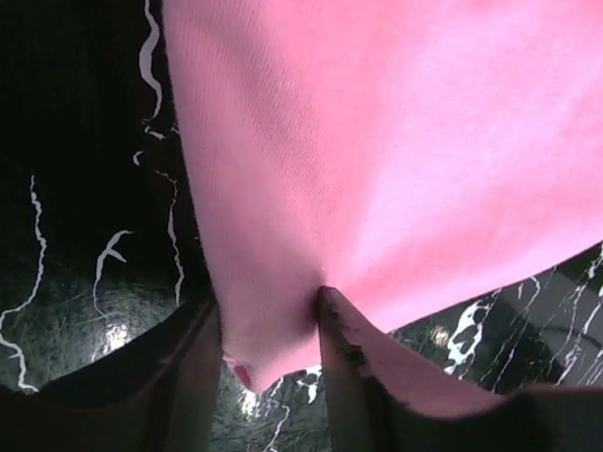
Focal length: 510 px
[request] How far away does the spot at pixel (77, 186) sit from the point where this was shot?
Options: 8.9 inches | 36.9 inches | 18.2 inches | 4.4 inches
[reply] 4.4 inches
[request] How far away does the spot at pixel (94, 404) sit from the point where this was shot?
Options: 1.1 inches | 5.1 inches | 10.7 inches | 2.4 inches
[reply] 2.4 inches
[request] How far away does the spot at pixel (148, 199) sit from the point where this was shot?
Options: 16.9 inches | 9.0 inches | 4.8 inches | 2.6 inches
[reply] 4.8 inches
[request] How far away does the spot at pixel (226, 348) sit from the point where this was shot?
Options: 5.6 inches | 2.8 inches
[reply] 5.6 inches
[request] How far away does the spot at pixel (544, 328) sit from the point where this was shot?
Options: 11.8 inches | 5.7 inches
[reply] 11.8 inches
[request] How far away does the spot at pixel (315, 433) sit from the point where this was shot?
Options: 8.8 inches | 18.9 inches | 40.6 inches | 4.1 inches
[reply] 8.8 inches
